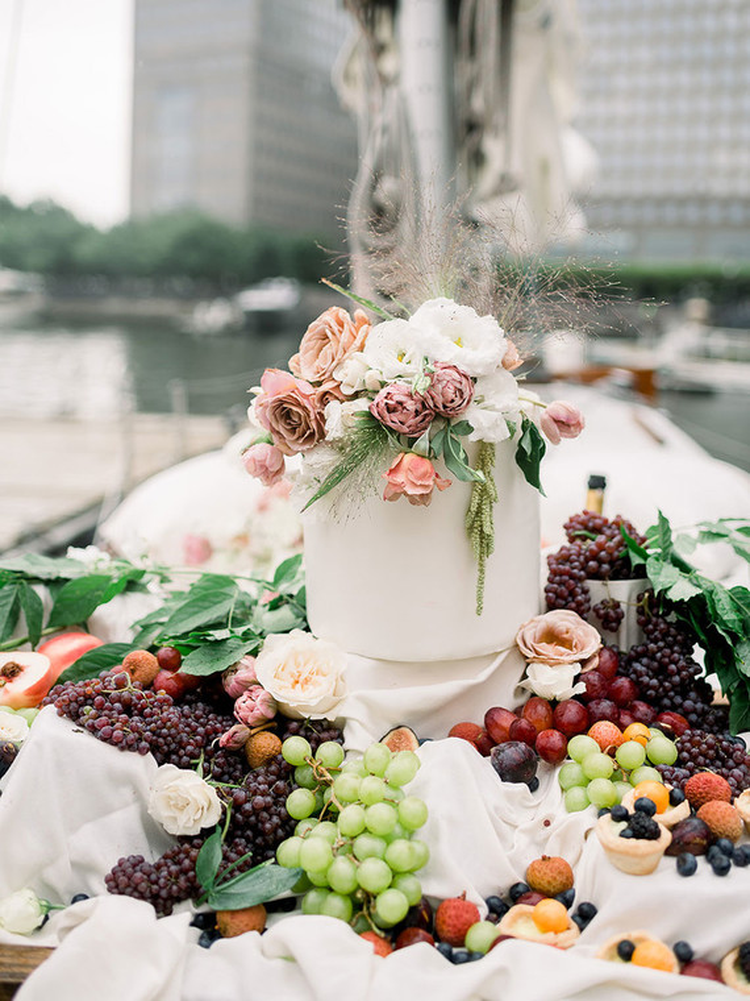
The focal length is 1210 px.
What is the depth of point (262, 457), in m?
0.894
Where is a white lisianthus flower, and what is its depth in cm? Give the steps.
Location: (459, 336)
Endpoints: (416, 312), (501, 358)
Span in the image = √((501 - 416)² + (358 - 312)²) = 97 px
Actual span ≈ 7.0 cm
Depth = focal length × actual span / span in the image = 1210 × 7.0 / 97 = 87.3 cm
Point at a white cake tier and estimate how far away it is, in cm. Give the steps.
Location: (424, 573)
Endpoints: (308, 599), (537, 547)
Span in the image = √((537 - 308)² + (599 - 547)²) = 235 px
Actual span ≈ 17.6 cm
Depth = focal length × actual span / span in the image = 1210 × 17.6 / 235 = 90.6 cm
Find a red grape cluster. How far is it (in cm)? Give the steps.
Location: (591, 564)
Endpoints: (578, 613), (603, 515)
Span in the image = √((603 - 578)² + (613 - 515)²) = 101 px
Actual span ≈ 8.4 cm
Depth = focal length × actual span / span in the image = 1210 × 8.4 / 101 = 100.6 cm
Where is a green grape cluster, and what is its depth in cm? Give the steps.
Location: (355, 831)
Endpoints: (333, 742), (379, 926)
Span in the image = √((379 - 333)² + (926 - 742)²) = 190 px
Actual span ≈ 12.8 cm
Depth = focal length × actual span / span in the image = 1210 × 12.8 / 190 = 81.5 cm
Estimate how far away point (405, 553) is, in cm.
88.9
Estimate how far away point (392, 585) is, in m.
0.897
